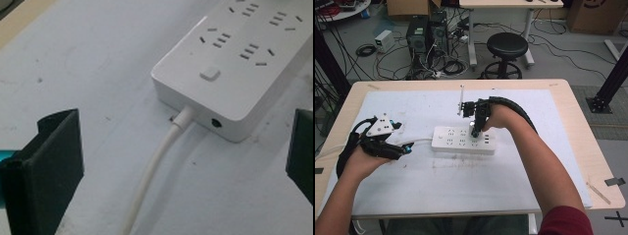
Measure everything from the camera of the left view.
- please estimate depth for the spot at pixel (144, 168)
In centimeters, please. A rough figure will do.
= 23
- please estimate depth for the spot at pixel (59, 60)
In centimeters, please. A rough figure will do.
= 32
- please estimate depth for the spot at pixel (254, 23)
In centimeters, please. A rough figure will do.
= 24
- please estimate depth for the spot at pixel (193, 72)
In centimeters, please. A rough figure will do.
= 23
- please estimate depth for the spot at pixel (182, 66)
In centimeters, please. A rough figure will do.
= 23
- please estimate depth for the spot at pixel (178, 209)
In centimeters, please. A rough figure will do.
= 20
